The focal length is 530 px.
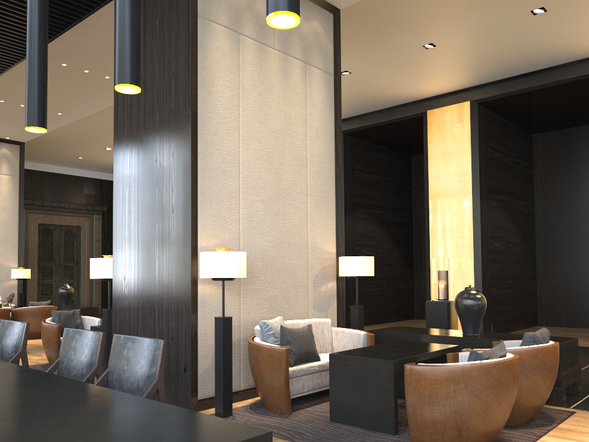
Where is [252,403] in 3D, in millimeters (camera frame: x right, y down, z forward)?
(-371, 1603, 4606)

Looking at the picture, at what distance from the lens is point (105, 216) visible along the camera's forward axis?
55.1ft

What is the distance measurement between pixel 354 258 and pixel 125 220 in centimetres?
232

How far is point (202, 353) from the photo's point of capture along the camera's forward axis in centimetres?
447

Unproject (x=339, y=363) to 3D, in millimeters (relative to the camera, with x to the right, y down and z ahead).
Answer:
(339, 1085, 3998)

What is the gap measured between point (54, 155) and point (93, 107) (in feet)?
17.8

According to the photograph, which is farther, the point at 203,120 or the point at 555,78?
the point at 555,78

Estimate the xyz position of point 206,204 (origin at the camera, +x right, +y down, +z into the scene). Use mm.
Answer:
(-761, -139, 4635)

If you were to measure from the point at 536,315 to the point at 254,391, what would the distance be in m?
8.40

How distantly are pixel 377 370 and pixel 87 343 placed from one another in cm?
196

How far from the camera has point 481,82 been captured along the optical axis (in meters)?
9.27

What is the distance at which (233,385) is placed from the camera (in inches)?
185

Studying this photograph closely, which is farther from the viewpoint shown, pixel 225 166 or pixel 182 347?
pixel 225 166

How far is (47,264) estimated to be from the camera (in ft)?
50.8

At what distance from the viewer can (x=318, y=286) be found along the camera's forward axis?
567 cm

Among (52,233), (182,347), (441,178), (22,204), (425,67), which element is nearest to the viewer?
(182,347)

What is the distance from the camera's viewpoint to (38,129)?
1.65 m

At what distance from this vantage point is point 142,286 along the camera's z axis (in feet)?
16.1

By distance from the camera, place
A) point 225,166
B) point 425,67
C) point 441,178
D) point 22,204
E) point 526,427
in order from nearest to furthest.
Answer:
point 526,427, point 225,166, point 425,67, point 441,178, point 22,204

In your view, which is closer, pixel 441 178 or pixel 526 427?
pixel 526 427

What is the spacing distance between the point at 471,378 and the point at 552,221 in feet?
30.3

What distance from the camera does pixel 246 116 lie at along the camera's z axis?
5.08m

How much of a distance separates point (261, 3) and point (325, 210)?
218 centimetres
